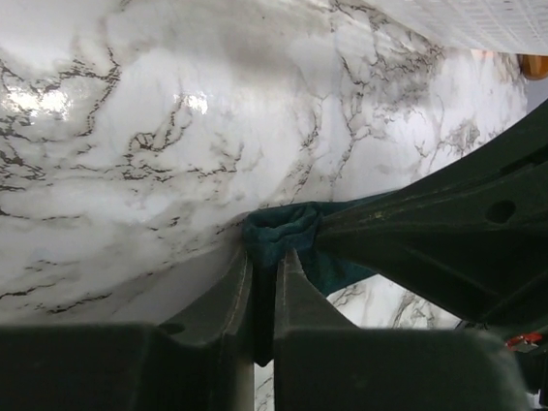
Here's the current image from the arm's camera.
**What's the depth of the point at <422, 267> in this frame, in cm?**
16.0

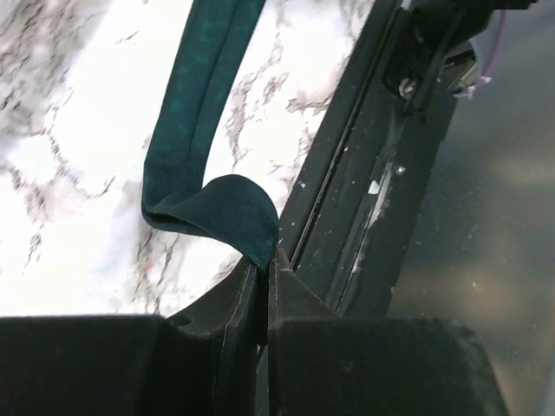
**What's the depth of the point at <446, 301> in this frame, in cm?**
41.9

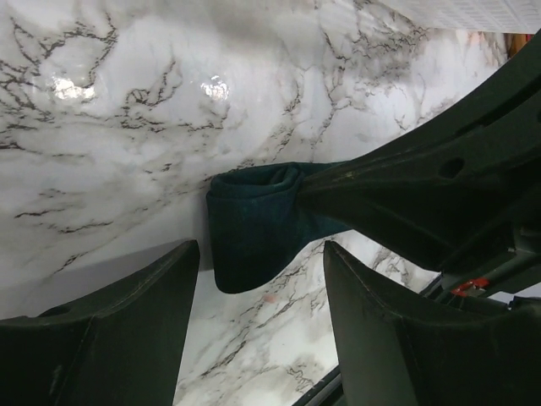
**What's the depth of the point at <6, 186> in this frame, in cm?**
10.2

